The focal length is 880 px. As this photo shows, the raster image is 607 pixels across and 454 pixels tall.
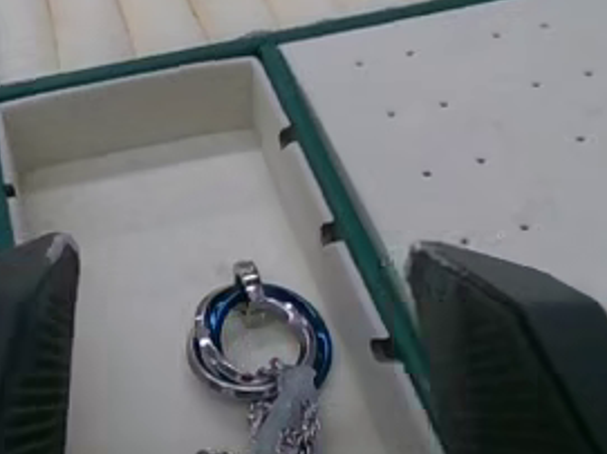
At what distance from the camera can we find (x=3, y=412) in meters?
0.063

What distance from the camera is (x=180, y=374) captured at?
14.2 cm

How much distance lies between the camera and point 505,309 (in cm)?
8.0

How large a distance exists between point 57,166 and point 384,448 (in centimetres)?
8.5

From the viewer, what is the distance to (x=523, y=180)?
0.153 m

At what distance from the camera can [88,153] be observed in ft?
0.566

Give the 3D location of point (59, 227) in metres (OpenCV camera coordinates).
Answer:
(-0.047, 0.000, 0.161)

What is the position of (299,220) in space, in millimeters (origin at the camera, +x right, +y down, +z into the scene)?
(-1, -1, 159)

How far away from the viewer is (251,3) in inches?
7.27

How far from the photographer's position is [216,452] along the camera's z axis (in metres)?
0.133

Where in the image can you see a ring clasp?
(249, 276)

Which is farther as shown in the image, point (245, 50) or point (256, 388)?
point (245, 50)

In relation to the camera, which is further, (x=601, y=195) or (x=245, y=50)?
(x=245, y=50)

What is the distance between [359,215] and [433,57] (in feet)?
0.149

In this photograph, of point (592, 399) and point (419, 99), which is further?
point (419, 99)

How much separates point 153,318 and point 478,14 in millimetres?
92

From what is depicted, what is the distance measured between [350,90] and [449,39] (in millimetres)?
26

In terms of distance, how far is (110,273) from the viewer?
154mm
